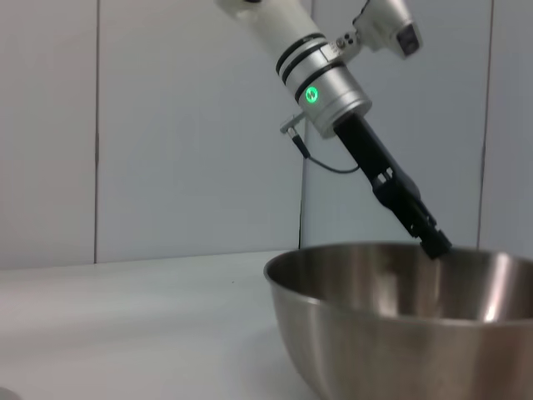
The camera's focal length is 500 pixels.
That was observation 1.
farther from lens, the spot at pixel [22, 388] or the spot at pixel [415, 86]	spot at pixel [415, 86]
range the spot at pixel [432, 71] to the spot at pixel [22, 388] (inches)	27
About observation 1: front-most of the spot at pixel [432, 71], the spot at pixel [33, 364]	spot at pixel [33, 364]
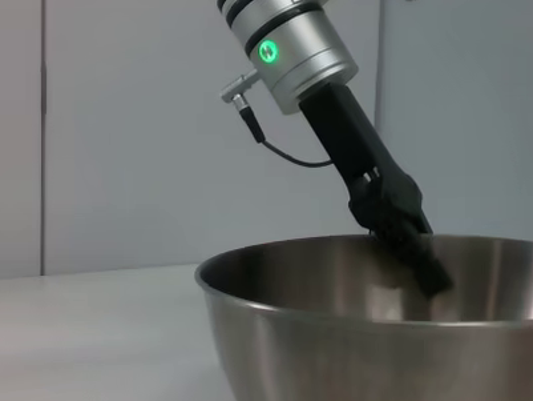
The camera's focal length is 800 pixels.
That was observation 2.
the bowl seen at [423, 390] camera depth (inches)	13
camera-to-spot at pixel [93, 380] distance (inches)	22
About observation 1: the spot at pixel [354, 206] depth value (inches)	36
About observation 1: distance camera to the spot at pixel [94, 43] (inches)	31
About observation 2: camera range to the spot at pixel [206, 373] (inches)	22
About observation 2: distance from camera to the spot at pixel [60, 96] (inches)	33
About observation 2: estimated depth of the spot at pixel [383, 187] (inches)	20
